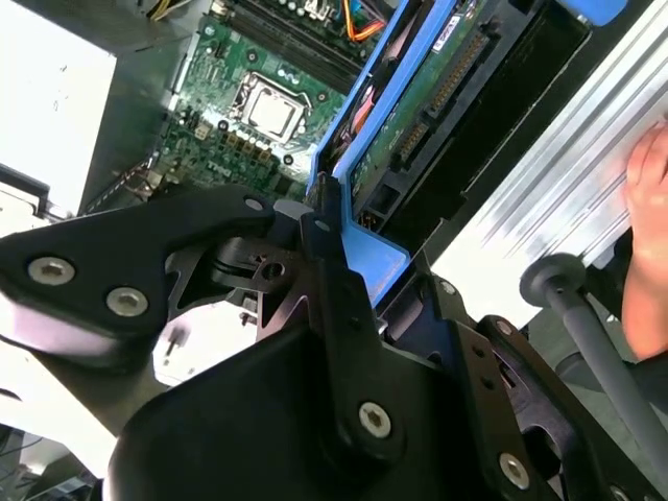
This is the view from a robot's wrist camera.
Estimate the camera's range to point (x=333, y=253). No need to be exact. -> 11 centimeters
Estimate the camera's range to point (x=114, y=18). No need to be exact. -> 32 centimeters
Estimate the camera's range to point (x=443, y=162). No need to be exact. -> 12 centimeters
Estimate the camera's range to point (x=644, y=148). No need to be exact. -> 43 centimeters
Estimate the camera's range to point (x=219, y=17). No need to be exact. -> 37 centimeters
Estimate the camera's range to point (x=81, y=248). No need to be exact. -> 7 centimeters
